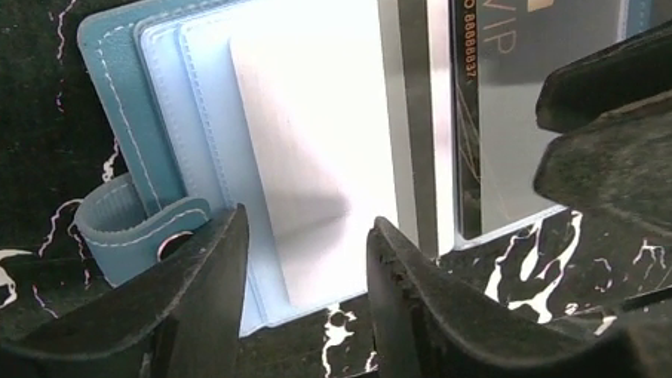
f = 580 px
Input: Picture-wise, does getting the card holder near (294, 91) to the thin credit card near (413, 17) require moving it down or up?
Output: up
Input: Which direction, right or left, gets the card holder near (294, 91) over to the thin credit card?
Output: right
